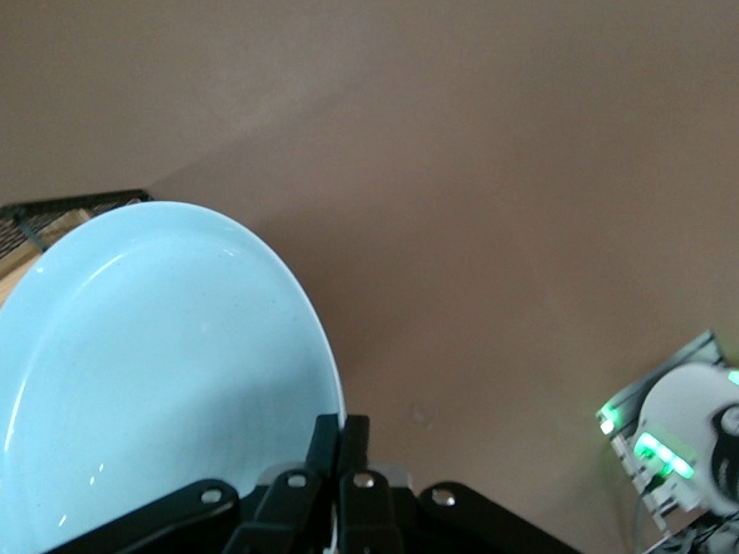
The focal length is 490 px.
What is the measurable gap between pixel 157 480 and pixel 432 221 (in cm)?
42.4

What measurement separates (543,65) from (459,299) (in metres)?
0.283

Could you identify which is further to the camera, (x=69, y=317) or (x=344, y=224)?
(x=344, y=224)

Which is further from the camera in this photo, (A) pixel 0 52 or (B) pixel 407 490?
(A) pixel 0 52

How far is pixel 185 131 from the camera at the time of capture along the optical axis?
19.42 inches

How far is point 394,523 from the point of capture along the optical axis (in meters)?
0.100

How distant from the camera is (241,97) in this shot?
495 millimetres

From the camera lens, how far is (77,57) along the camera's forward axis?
463 mm

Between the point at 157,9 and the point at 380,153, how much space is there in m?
0.257

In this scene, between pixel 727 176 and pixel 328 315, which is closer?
pixel 328 315

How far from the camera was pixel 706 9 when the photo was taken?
0.553 m

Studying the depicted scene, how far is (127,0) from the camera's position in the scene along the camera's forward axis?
1.505ft

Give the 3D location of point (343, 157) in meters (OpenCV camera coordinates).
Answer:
(-0.028, -0.129, 0.524)

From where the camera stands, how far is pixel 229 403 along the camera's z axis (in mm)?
183

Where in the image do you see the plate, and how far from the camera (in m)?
(147, 381), 0.189 m

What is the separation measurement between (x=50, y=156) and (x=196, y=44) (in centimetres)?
18.1

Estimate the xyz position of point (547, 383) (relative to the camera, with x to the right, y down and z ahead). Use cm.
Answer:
(23.2, 13.9, 63.2)

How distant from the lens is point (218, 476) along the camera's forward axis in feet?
0.599
